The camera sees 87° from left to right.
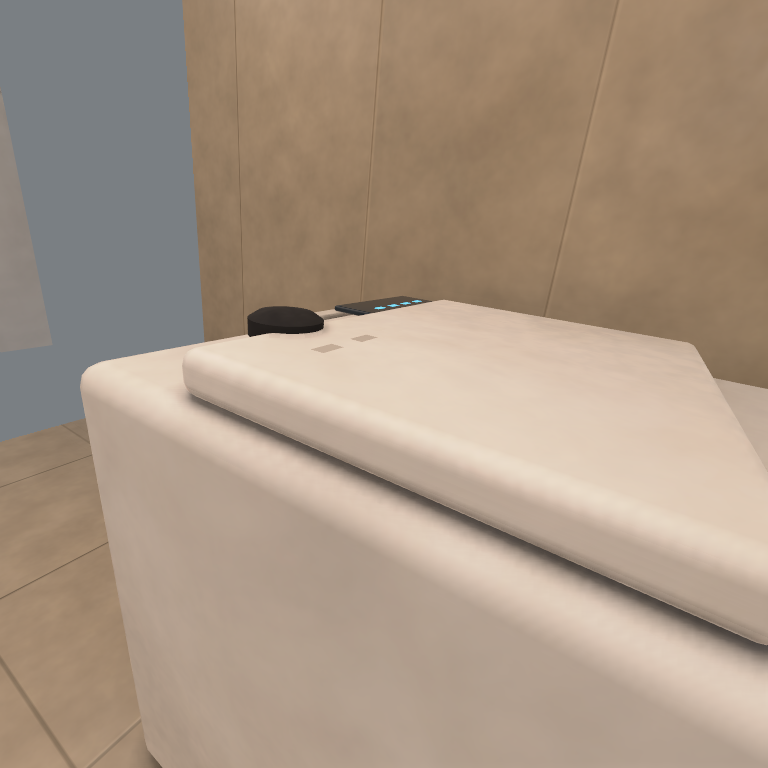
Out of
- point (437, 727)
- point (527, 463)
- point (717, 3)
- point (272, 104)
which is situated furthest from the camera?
point (272, 104)

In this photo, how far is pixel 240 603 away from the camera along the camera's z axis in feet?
1.483

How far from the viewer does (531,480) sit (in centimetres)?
27.0

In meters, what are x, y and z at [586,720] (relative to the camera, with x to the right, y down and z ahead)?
(0.127, 0.212, 0.252)

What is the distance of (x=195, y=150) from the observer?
1.623 meters

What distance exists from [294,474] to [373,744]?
27.3cm

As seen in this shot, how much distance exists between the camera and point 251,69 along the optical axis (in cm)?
138.0

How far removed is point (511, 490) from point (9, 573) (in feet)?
5.240

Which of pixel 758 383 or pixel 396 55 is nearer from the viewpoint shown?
pixel 758 383

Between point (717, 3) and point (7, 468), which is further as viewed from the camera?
point (7, 468)

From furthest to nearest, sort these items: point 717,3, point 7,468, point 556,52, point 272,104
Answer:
point 7,468, point 272,104, point 556,52, point 717,3

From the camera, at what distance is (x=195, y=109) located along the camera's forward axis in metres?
1.566

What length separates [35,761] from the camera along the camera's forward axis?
0.802 metres

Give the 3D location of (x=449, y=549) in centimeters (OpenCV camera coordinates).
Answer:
(4.8, 12.0, 29.1)

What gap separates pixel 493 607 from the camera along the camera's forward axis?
0.887 feet

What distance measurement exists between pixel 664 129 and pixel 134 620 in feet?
4.553

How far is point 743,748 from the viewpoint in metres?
0.208

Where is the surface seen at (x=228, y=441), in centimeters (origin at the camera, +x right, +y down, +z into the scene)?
(-15.7, 5.8, 40.4)

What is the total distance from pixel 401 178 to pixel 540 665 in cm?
122.8

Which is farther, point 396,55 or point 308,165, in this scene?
point 308,165

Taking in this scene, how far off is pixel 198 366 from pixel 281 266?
119.6 cm

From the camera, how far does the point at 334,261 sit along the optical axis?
4.585ft

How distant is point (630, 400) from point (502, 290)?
75.6 cm
